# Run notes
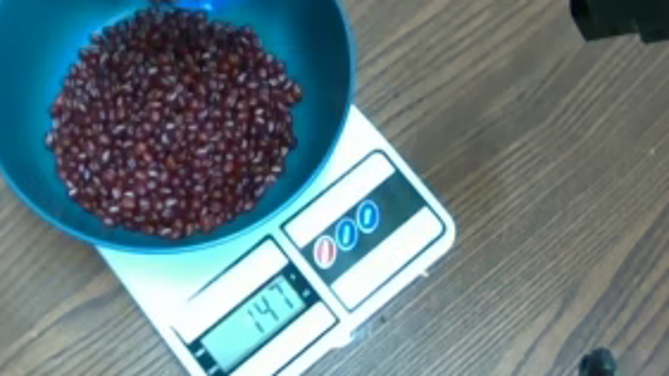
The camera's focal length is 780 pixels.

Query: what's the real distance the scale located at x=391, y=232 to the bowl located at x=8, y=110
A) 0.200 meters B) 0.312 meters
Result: A
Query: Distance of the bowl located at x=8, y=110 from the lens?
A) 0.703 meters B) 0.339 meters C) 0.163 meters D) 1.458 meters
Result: B
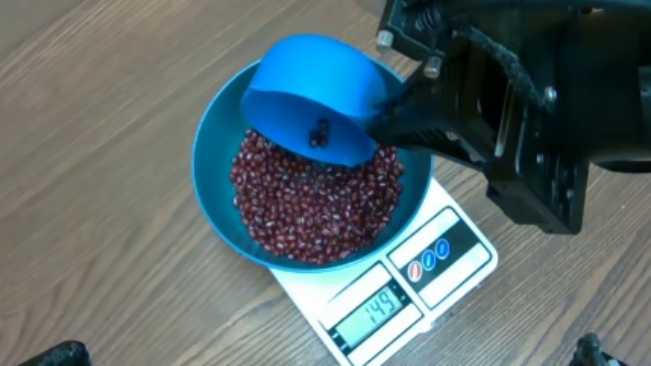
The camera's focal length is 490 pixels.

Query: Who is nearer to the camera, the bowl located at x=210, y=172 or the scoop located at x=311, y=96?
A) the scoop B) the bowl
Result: A
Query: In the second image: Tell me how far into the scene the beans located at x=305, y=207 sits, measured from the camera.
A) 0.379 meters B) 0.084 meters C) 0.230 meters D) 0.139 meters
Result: A
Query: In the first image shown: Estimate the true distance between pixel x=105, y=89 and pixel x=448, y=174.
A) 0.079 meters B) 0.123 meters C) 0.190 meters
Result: C
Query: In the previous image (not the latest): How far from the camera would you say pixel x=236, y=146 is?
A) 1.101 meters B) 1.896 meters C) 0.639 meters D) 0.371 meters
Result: D
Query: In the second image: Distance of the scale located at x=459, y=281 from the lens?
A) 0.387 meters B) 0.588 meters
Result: A
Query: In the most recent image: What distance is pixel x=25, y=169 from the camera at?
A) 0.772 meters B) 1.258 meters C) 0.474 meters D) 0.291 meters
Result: C
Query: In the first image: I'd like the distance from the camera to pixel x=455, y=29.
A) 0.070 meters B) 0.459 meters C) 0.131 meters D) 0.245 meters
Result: B
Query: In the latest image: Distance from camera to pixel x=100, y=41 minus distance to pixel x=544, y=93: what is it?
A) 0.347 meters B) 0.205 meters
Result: A
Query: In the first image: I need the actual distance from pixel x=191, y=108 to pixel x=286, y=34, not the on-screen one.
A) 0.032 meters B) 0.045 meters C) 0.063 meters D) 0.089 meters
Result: C
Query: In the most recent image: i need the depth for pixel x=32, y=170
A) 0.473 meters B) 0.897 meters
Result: A
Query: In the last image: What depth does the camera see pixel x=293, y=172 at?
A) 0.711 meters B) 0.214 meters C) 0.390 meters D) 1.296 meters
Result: C
